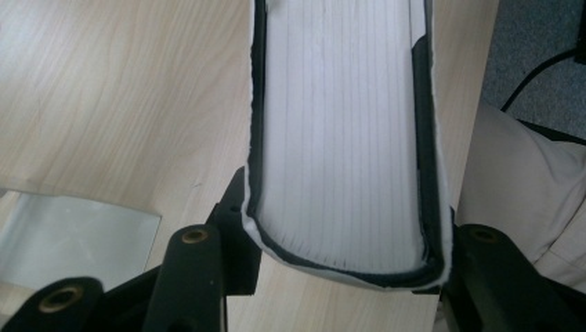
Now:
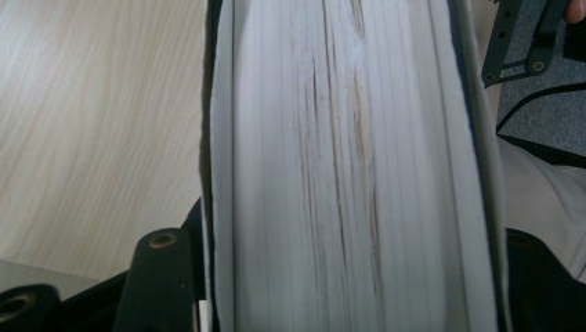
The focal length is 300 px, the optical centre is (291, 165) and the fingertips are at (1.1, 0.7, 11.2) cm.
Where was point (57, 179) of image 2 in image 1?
[81, 116]
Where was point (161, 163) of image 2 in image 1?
[173, 105]
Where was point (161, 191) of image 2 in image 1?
[172, 129]
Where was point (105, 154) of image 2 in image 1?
[125, 95]
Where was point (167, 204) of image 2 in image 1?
[178, 139]
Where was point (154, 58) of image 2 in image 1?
[173, 16]
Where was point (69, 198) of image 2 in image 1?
[92, 131]
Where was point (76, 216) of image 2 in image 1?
[97, 146]
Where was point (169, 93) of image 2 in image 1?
[185, 45]
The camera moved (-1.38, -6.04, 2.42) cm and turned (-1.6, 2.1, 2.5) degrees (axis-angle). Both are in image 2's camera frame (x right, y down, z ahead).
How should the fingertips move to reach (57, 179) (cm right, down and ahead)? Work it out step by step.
Match in image 1: (81, 116)
Lens distortion: small
Without the rotation = (81, 116) rotated by (1.6, -2.1, -2.5) degrees = (61, 116)
Shift in y = 116 − 179 = -63 px
Pixels from centre = 116 − 165 = -49 px
Depth = (focal length × move down − pixels from centre × move ahead) ÷ shift = (300 × (-6.04) − (-49) × 2.42) ÷ (-63) = (-1812 − (-118.58)) ÷ (-63) = -1693.42 ÷ (-63) = 26.9 cm
Right of the camera ≈ -21.3 cm
Down from the camera ≈ 1.2 cm
Offset = (right, down, depth) − fingertips = (-21.3, 1.2, 26.9) − (1.1, 0.7, 11.2) = (-22.4, 0.5, 15.7) cm
Between the fingers? no
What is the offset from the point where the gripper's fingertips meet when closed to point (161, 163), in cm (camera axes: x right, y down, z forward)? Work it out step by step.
Match in image 1: (173, 105)
Lens distortion: small
Without the rotation = (173, 105) rotated by (1.6, -2.1, -2.5) degrees = (157, 101)
Shift in y = 101 − 163 = -62 px
Pixels from centre = 101 − 165 = -64 px
Depth = (focal length × move down − pixels from centre × move ahead) ÷ shift = (300 × (-6.04) − (-64) × 2.42) ÷ (-62) = (-1812 − (-154.88)) ÷ (-62) = -1657.12 ÷ (-62) = 26.7 cm
Right of the camera = (x − centre x) × depth ÷ focal length = (161 − 291) × 26.7 ÷ 300 = -11.6 cm
Down from the camera = (y − centre y) × depth ÷ focal length = (163 − 165) × 26.7 ÷ 300 = -0.2 cm
Offset = (right, down, depth) − fingertips = (-11.6, -0.2, 26.7) − (1.1, 0.7, 11.2) = (-12.7, -0.9, 15.5) cm
Between the fingers? no
